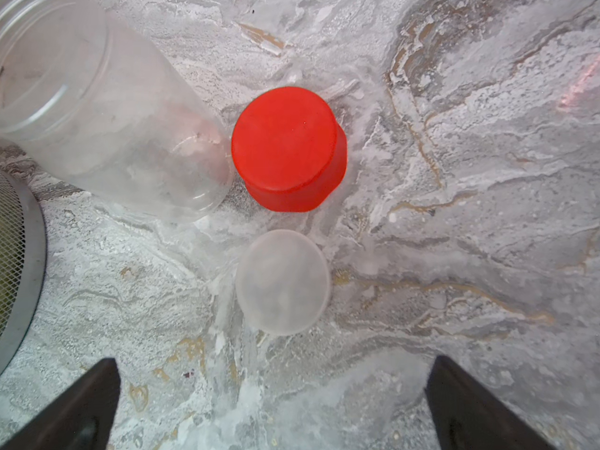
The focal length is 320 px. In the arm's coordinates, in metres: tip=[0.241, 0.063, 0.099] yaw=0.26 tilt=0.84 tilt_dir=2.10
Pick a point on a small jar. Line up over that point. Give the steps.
Small jar: at (57, 78)
Spot straight below the gripper: (316, 349)
Gap right in the image ≈ -0.065 m
Gap up in the image ≈ 0.086 m
Image right, in the arm's axes = (cos(yaw), sin(yaw)) = (cos(0.26), sin(0.26)) = (0.966, 0.257)
Image up, in the arm's axes = (-sin(yaw), cos(yaw)) = (-0.257, 0.966)
Move = gap right · image right + gap up · image up = -0.065 · (0.966, 0.257) + 0.086 · (-0.257, 0.966) = (-0.085, 0.066) m
Target = tip + move = (0.241, 0.063) + (-0.085, 0.066) = (0.156, 0.129) m
Length of the move = √((-0.085)² + 0.066²) = 0.108 m
Lined up to begin with (within 0.02 m)? 0.108 ≥ 0.02, so no
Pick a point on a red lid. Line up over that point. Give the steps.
Red lid: at (289, 141)
Spot straight below the gripper: (316, 349)
Gap right in the image ≈ -0.007 m
Gap up in the image ≈ 0.105 m
Image right, in the arm's axes = (cos(yaw), sin(yaw)) = (cos(0.26), sin(0.26)) = (0.966, 0.257)
Image up, in the arm's axes = (-sin(yaw), cos(yaw)) = (-0.257, 0.966)
Move = gap right · image right + gap up · image up = -0.007 · (0.966, 0.257) + 0.105 · (-0.257, 0.966) = (-0.034, 0.100) m
Target = tip + move = (0.241, 0.063) + (-0.034, 0.100) = (0.207, 0.163) m
Length of the move = √((-0.034)² + 0.100²) = 0.106 m
Lined up to begin with (within 0.02 m)? 0.106 ≥ 0.02, so no
